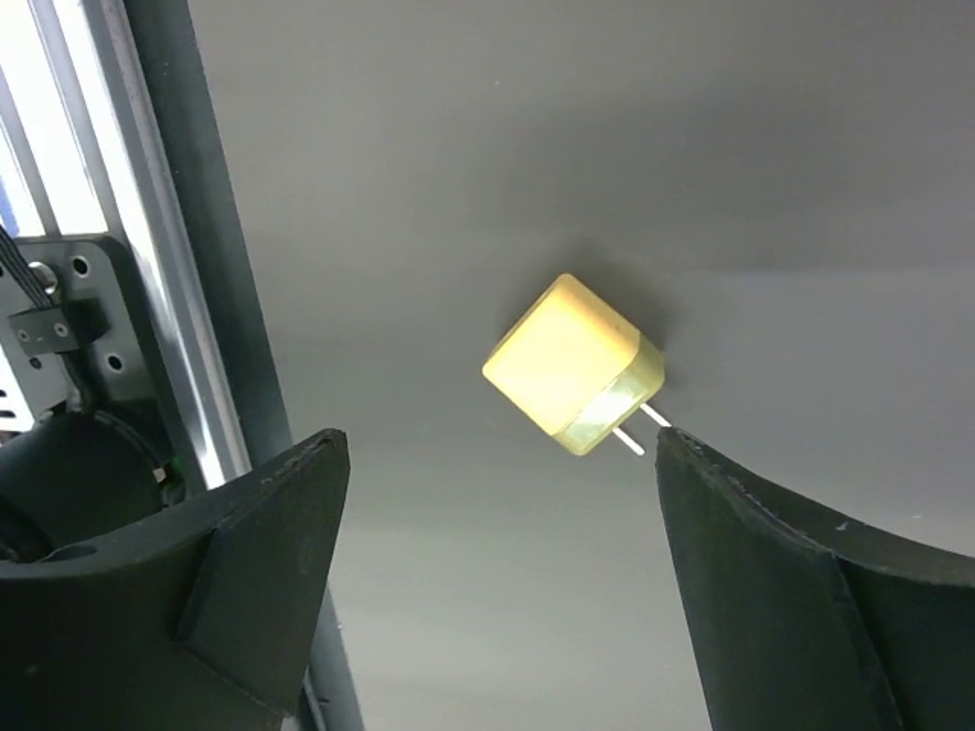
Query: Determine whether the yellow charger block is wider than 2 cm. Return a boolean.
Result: True
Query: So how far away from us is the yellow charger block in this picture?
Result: Approximately 18.3 cm
